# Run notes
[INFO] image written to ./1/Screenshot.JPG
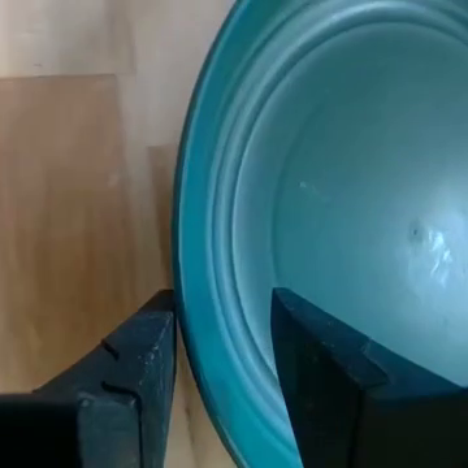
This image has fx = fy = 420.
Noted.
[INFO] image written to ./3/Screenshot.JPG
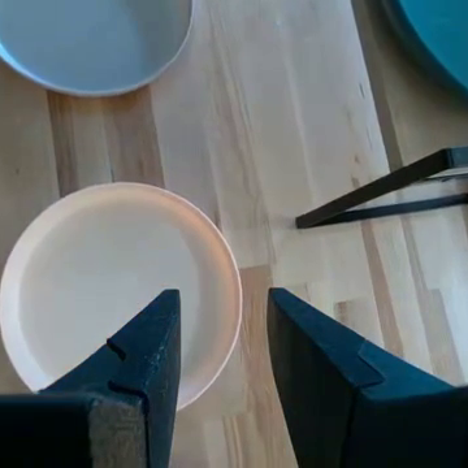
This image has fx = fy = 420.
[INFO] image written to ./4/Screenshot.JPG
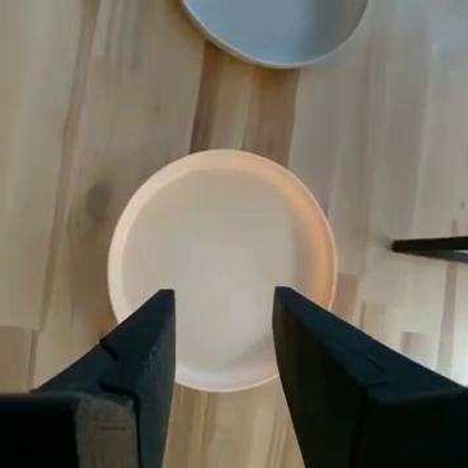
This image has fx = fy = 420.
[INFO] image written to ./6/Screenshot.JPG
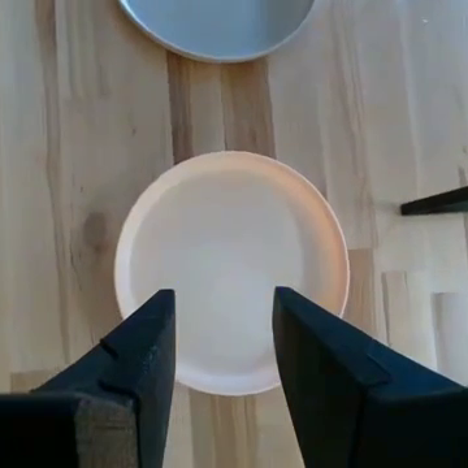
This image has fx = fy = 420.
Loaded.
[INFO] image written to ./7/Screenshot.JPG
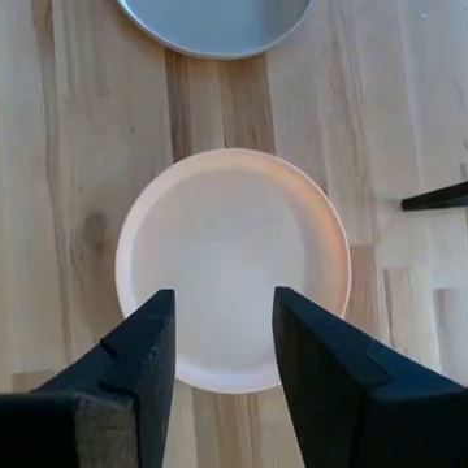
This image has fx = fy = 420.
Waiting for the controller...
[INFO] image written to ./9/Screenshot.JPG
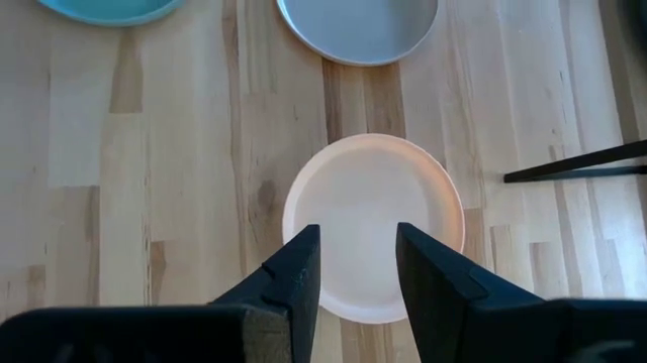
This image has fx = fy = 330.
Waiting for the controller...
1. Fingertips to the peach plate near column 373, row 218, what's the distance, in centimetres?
23.9 cm.
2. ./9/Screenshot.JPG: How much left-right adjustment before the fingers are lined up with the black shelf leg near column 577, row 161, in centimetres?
Right 20.1 cm.
